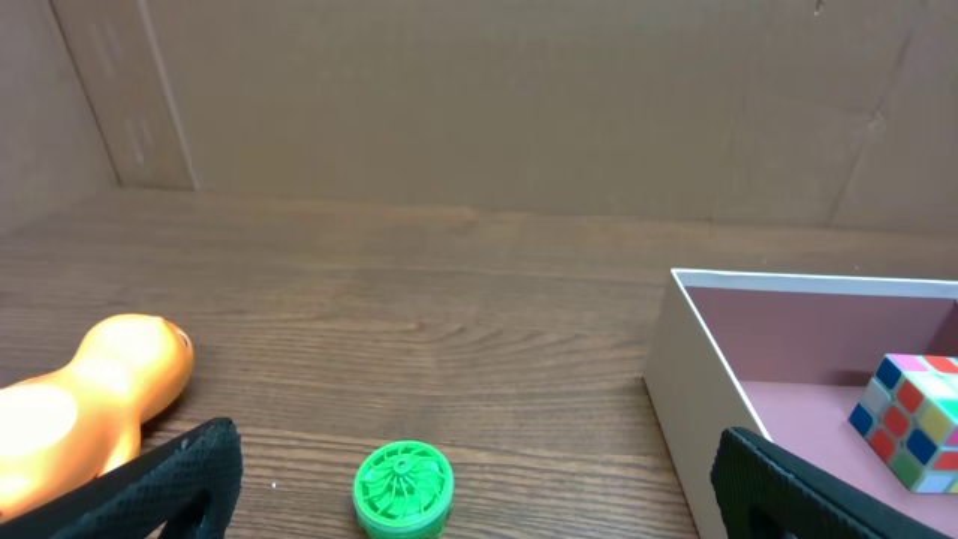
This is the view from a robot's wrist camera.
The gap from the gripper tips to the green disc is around 6.7 inches.
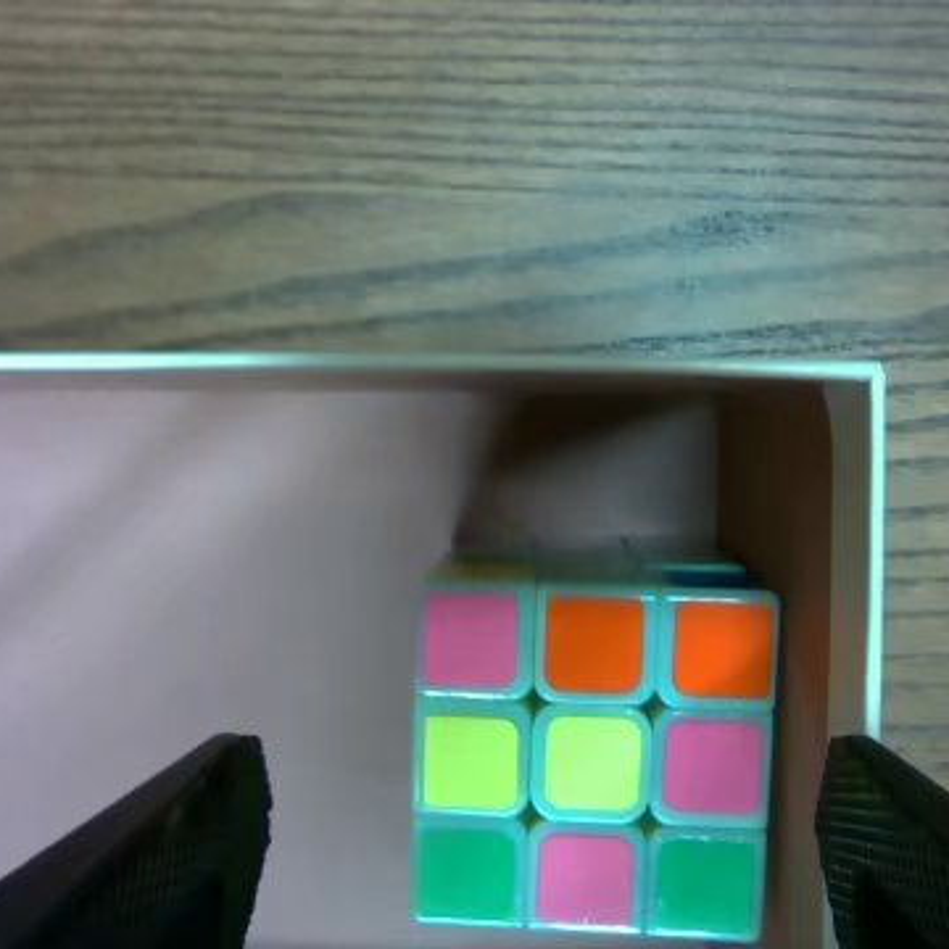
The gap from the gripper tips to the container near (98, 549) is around 5.5 inches.
